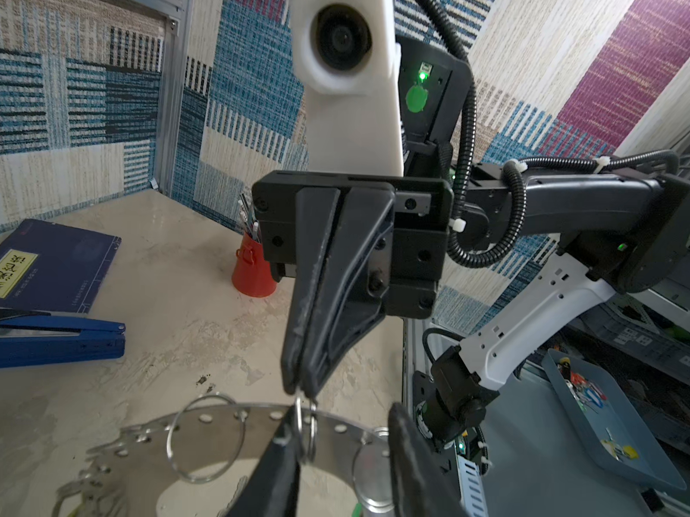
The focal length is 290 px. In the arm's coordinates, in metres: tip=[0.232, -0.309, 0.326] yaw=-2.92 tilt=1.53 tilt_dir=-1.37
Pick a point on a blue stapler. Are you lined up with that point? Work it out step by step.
Blue stapler: at (12, 338)
Spot straight below the gripper: below the image
Gap right in the image ≈ -0.295 m
Gap up in the image ≈ 0.187 m
Image right, in the arm's axes = (cos(yaw), sin(yaw)) = (cos(-2.92), sin(-2.92)) = (-0.976, -0.220)
Image up, in the arm's axes = (-sin(yaw), cos(yaw)) = (0.220, -0.976)
Move = gap right · image right + gap up · image up = -0.295 · (-0.976, -0.220) + 0.187 · (0.220, -0.976) = (0.329, -0.118) m
Goal = tip + move = (0.232, -0.309) + (0.329, -0.118) = (0.561, -0.427) m
Distance to move = √(0.329² + (-0.118)²) = 0.350 m
Lined up (within 0.02 m)? 0.350 ≥ 0.02, so no
